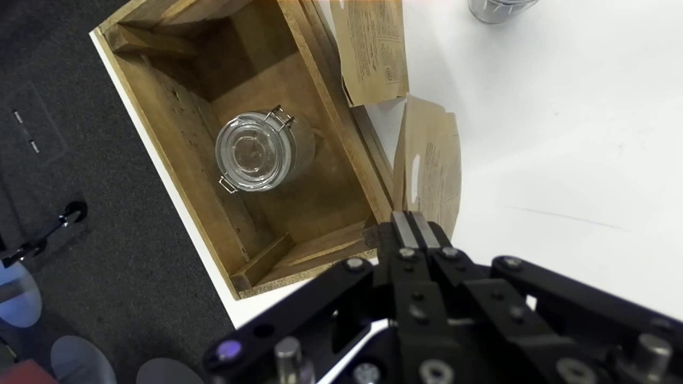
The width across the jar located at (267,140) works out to 128 mm.
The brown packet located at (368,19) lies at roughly 360 mm from the camera.
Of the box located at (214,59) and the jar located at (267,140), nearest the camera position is the jar.
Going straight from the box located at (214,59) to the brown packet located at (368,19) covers 268 mm.
